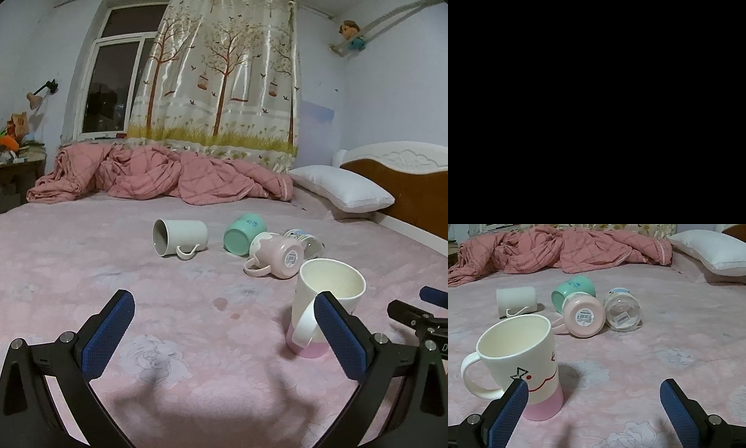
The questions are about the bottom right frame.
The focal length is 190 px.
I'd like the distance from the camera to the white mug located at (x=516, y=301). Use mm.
It's 461 mm away.
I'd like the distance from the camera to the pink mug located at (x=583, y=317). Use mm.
It's 353 mm away.
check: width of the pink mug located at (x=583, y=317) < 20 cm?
Yep
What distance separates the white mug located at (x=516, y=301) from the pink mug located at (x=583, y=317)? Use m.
About 0.219 m apart.
